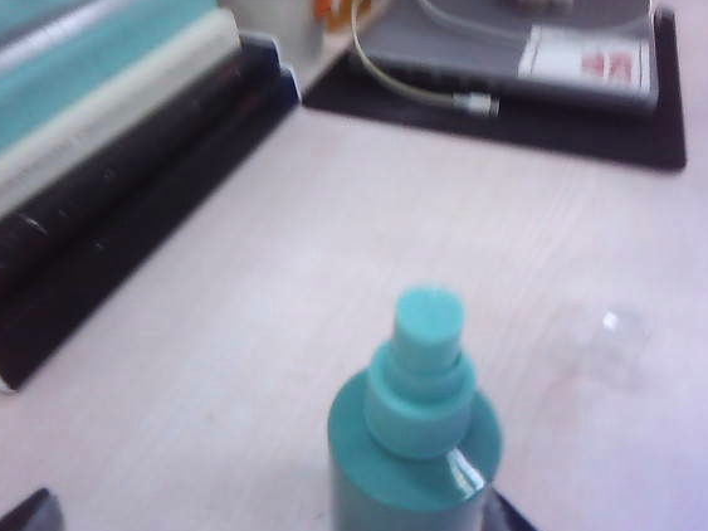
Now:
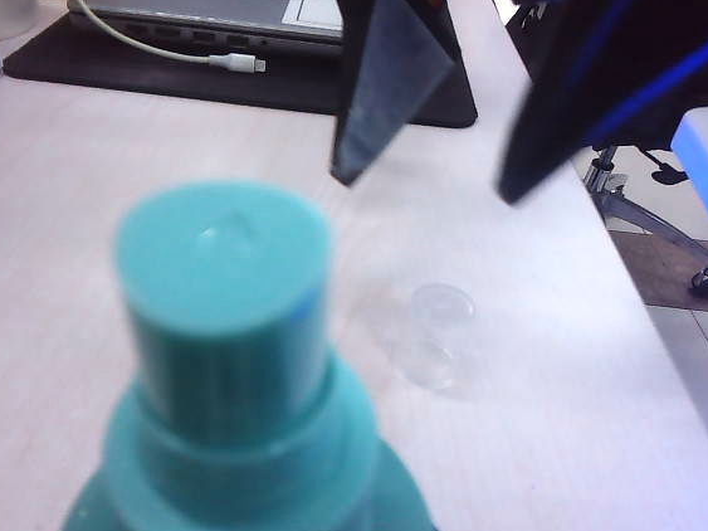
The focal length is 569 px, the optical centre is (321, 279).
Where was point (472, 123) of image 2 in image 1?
[681, 169]
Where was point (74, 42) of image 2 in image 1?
[351, 80]
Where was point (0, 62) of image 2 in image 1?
[300, 96]
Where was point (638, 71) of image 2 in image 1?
out of view
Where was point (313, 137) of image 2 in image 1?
[534, 169]
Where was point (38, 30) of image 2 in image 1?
[321, 66]
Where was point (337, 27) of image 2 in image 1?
[566, 73]
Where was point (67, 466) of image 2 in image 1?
hidden
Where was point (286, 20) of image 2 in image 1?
[521, 66]
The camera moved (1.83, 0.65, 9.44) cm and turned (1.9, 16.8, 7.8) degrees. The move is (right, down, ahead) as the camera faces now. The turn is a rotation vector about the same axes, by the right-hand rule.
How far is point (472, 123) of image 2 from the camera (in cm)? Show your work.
Match in image 1: (681, 169)
Lens distortion: small
Corrected for the turn = (681, 169) rotated by (-1.9, -16.8, -7.8) degrees = (464, 169)
Shift in y = 169 − 123 = 46 px
Pixels from centre = 169 − 279 = -110 px
Depth = (focal length × move down − pixels from centre × move ahead) / shift = (569 × 0.65 − (-110) × 9.44) / 46 = (369.85 − (-1038.4)) / 46 = 1408.25 / 46 = 30.6 cm
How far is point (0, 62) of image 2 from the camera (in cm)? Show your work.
Match in image 1: (300, 96)
Lens distortion: small
Corrected for the turn = (300, 96) rotated by (-1.9, -16.8, -7.8) degrees = (102, 122)
Shift in x = 102 − 0 = 102 px
Pixels from centre = 102 − 321 = -219 px
Depth = (focal length × move right − pixels from centre × move ahead) / shift = (569 × 1.83 − (-219) × 9.44) / 102 = (1041.27 − (-2067.36)) / 102 = 3108.63 / 102 = 30.5 cm
